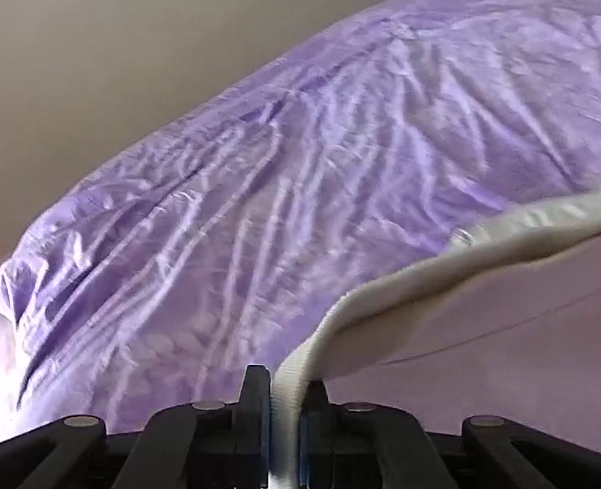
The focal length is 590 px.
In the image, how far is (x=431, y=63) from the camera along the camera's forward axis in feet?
3.457

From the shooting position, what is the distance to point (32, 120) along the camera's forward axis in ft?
5.963

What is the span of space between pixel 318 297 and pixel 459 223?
0.189 metres

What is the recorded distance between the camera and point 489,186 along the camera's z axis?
0.702 metres

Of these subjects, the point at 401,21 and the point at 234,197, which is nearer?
the point at 234,197

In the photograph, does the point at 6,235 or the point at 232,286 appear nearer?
the point at 232,286

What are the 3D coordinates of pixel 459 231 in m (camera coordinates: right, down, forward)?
(0.187, -0.016, 0.670)

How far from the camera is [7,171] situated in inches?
72.11

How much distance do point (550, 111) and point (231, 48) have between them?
58.61 inches

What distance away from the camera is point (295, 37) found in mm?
2091

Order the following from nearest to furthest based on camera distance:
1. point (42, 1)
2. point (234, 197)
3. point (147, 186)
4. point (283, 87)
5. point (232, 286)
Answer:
point (232, 286)
point (234, 197)
point (147, 186)
point (283, 87)
point (42, 1)

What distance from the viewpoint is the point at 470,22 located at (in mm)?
1093

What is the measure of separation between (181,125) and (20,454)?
1.245 m

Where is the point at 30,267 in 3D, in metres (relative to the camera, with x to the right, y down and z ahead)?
(-0.468, 0.040, 0.936)

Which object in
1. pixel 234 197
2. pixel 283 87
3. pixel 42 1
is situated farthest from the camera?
pixel 42 1

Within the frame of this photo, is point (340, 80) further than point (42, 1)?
No

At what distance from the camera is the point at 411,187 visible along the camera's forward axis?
0.764 meters

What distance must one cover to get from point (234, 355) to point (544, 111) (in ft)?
1.766

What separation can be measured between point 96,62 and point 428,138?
1.427 m

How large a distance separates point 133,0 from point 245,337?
1587 millimetres

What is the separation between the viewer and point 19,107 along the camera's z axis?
1783 millimetres

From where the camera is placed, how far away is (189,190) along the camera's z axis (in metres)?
0.972

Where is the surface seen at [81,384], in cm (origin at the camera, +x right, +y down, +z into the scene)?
(-25.6, 16.4, 63.9)
